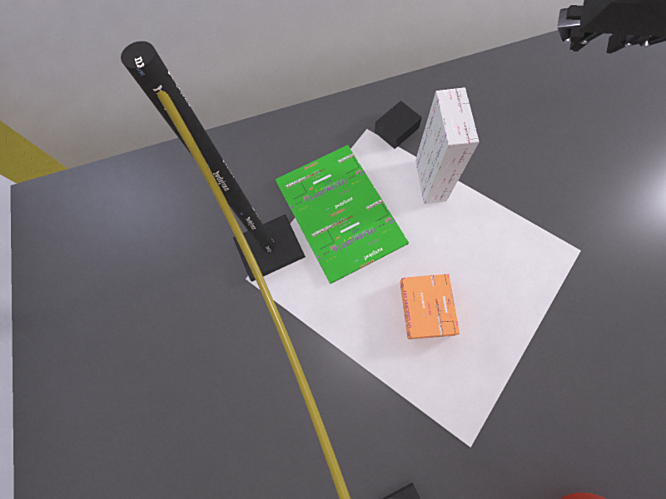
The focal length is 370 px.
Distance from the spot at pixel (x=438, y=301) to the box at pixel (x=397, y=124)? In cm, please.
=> About 31.6 centimeters
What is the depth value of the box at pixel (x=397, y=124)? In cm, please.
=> About 64.1 centimeters
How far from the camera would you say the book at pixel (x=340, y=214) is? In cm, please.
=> About 61.7 centimeters
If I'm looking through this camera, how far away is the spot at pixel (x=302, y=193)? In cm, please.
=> About 63.3 centimeters
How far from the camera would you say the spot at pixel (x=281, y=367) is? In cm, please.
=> About 55.5 centimeters
